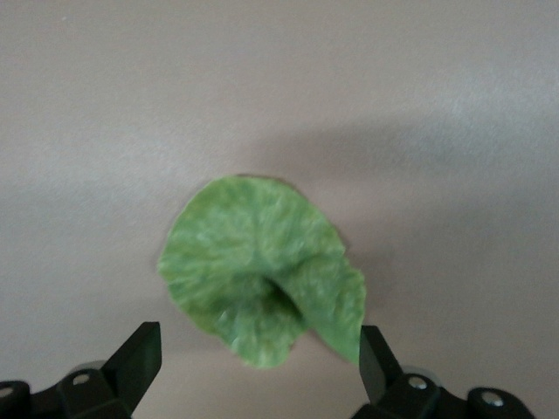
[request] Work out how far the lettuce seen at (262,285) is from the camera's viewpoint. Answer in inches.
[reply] Its depth is about 8.0 inches.
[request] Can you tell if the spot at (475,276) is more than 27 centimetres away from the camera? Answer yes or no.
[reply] No.
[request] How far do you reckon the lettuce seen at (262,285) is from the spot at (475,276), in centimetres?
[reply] About 13.3 centimetres apart.
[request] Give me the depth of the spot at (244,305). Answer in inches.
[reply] 8.1 inches.
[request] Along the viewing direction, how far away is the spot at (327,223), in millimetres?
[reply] 195 millimetres, roughly.
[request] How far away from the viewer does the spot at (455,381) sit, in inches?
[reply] Maybe 8.7 inches.
